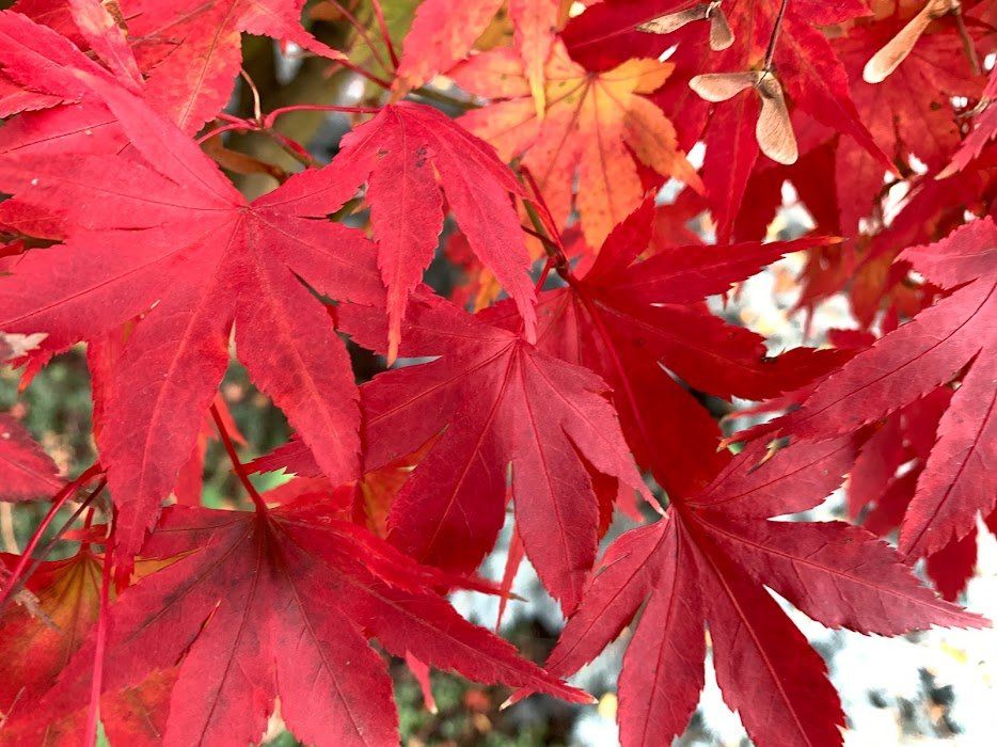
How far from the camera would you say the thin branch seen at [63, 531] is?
0.189 m
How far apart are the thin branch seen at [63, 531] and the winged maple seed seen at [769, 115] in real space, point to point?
0.143 m
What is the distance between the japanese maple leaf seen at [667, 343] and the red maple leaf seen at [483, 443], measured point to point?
0.042 m
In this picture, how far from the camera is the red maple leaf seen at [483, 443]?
0.194 m
